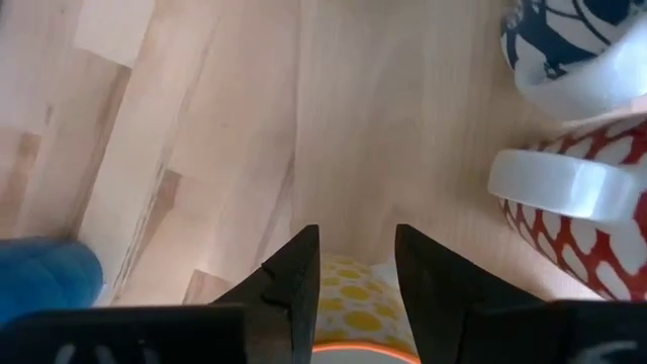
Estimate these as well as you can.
From the red-patterned white mug seen at (569, 183), is the blue mug seen at (558, 31) down or up in the frame? Format: JSON
=> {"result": "up"}
Quick one: is the blue mug seen at (558, 31) right or left of the gripper in the frame? Format: JSON
=> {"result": "right"}
So in this frame, is the gripper off to the right or the left of the red-patterned white mug seen at (569, 183)? Format: JSON
=> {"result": "left"}
